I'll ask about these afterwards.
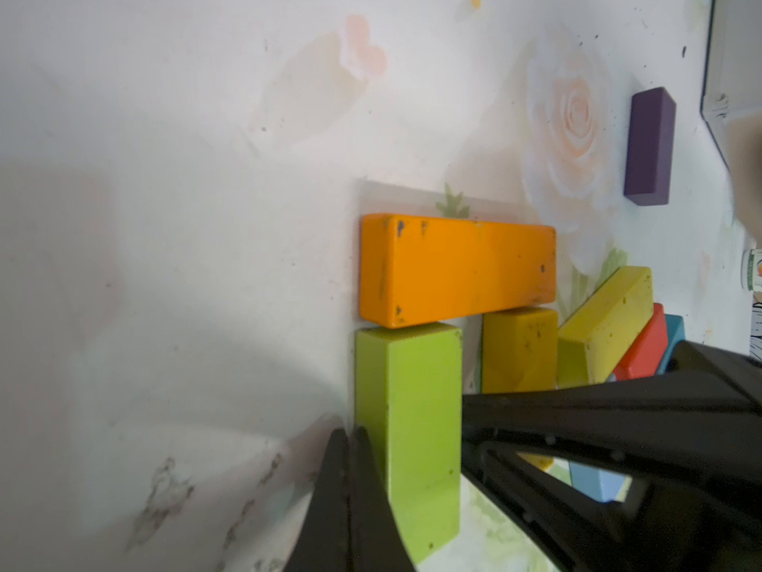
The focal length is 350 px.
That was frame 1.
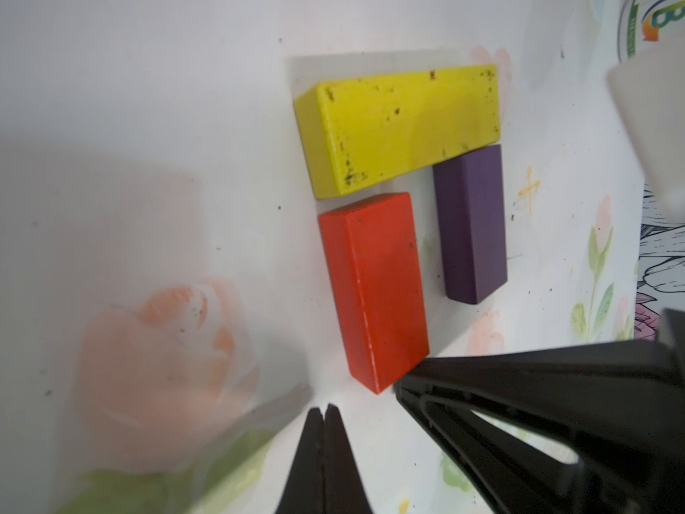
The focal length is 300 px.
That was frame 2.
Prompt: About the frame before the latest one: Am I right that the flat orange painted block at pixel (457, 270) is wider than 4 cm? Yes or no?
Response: No

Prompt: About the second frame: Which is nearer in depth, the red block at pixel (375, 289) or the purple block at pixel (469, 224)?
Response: The red block

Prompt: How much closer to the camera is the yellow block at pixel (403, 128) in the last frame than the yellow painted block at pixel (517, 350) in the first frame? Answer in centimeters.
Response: 2.7 cm

